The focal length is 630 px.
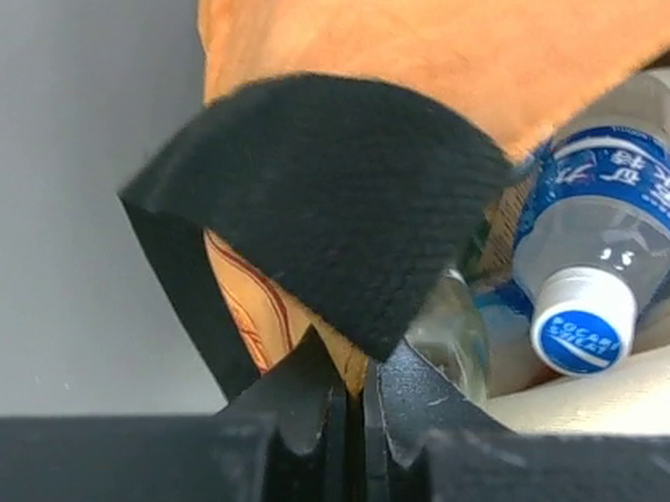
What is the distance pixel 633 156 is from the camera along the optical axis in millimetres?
232

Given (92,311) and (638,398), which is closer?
(638,398)

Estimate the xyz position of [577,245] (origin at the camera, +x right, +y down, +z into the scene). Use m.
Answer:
(0.083, -0.002, 0.213)

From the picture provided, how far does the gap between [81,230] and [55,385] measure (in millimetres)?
80

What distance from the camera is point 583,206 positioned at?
0.726ft

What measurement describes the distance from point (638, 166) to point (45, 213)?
0.280 metres

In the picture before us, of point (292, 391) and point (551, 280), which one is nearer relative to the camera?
point (292, 391)

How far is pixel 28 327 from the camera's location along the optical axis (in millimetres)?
322

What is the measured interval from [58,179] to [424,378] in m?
0.290

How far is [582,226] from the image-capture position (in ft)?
0.712

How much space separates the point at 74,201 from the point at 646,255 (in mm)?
273

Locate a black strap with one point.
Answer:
(313, 201)

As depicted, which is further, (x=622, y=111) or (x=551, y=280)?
(x=622, y=111)

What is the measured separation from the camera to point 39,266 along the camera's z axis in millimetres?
325

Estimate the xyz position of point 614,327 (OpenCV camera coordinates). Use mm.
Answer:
(84, 23, 186)

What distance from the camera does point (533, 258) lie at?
22.0cm

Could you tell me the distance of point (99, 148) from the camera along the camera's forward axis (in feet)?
1.107

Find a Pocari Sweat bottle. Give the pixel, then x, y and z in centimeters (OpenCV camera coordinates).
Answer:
(603,226), at (9.3, -0.9, 21.4)

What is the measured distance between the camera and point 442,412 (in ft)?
0.266
